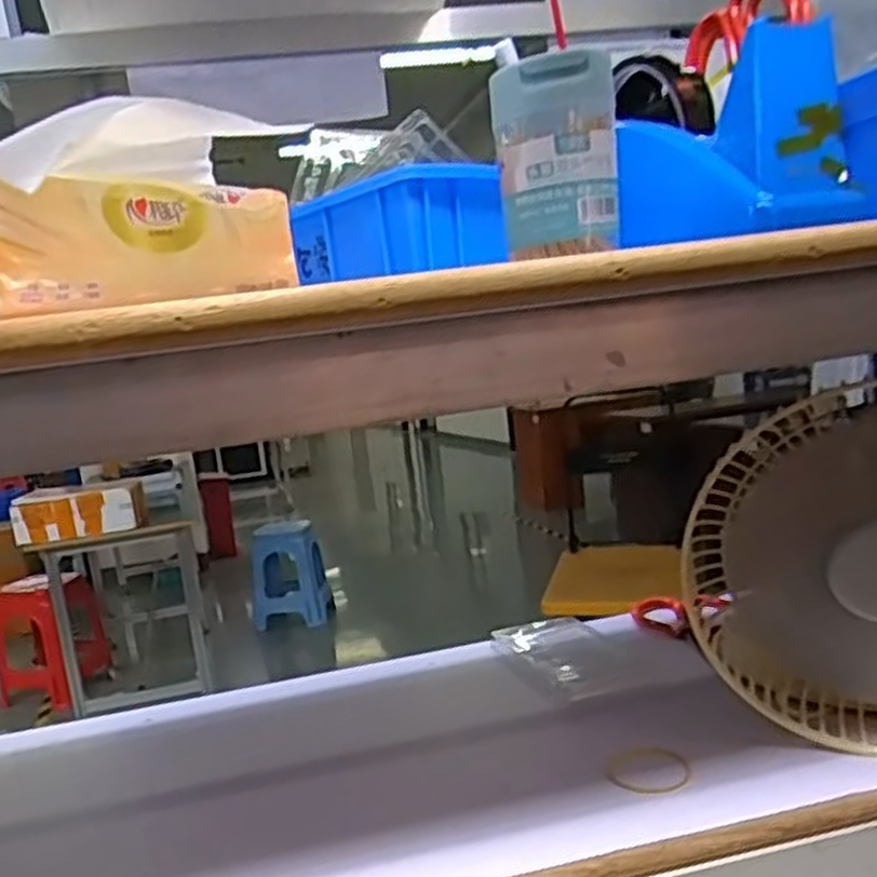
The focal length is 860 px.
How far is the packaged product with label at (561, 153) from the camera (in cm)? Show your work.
Endpoints: (550, 49), (568, 255)
Physical size: about 8.4 cm
Size in pixels = sqrt((568 - 550)^2 + (255 - 49)^2) = 207 px
Distance from the camera = focal length * physical size / size in pixels = 860 * 8.4 / 207 = 34.9 cm
